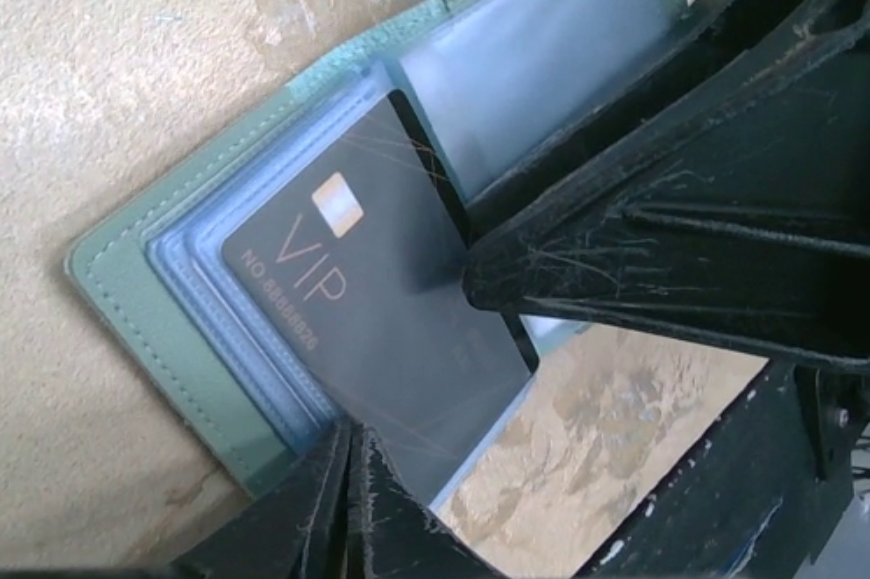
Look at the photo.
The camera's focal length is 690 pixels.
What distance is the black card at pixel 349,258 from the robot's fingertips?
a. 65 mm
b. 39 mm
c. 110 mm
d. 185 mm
b

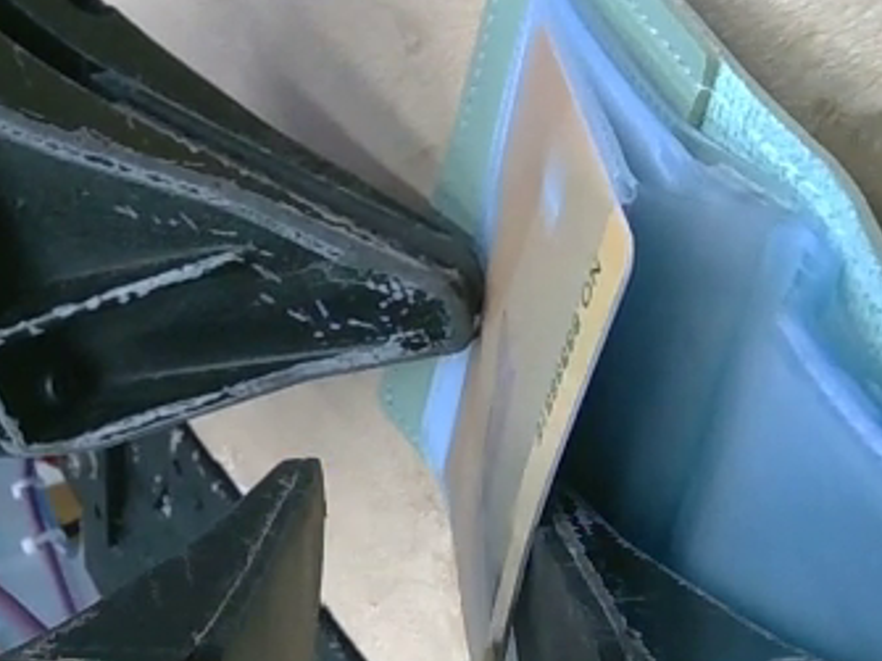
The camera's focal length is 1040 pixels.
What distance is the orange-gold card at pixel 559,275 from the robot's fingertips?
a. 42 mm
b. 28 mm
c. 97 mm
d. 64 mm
a

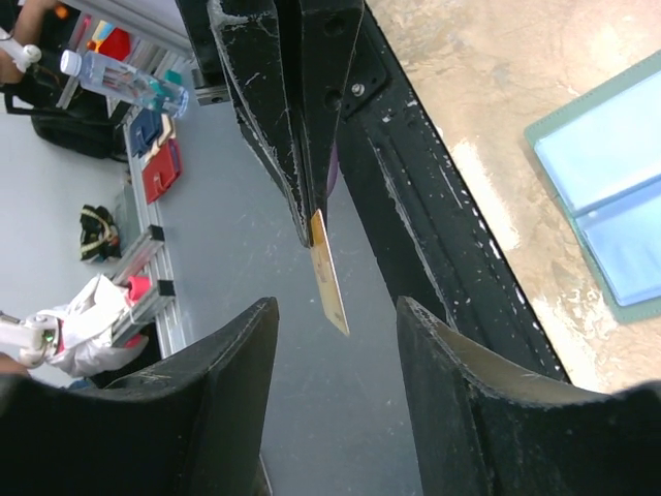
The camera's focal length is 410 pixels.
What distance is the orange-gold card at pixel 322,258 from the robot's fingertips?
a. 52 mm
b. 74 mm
a

